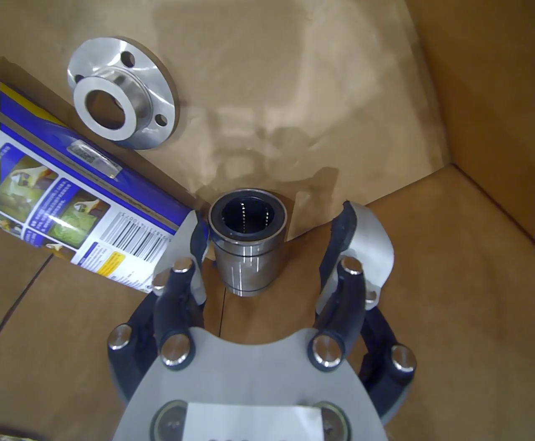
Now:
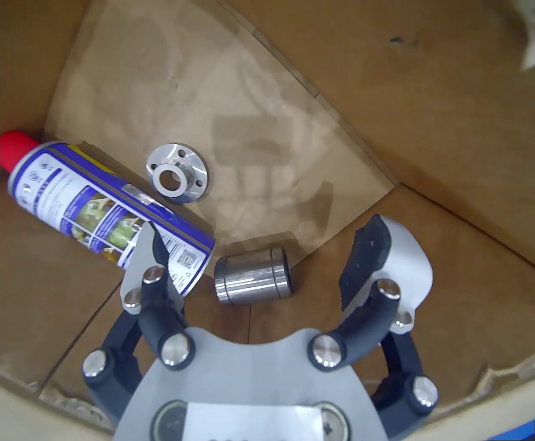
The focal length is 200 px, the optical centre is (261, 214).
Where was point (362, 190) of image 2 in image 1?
[402, 164]
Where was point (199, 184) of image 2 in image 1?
[162, 122]
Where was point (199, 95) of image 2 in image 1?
out of view
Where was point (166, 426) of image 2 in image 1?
on the gripper
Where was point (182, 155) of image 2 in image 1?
[129, 64]
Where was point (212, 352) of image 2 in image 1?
on the gripper
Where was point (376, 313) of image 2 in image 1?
on the gripper
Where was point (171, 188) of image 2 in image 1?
[110, 124]
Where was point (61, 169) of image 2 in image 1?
out of view
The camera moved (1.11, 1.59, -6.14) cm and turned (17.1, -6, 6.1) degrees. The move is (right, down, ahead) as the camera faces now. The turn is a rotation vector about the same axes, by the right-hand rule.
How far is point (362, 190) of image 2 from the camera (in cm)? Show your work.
Same point in image 1: (402, 164)
Lens distortion: too large to triangulate
Depth by eye ≈ 18.6 cm
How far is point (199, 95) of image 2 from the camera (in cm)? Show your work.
Same point in image 1: out of view, so can't triangulate
Depth by eye ≈ 15.7 cm
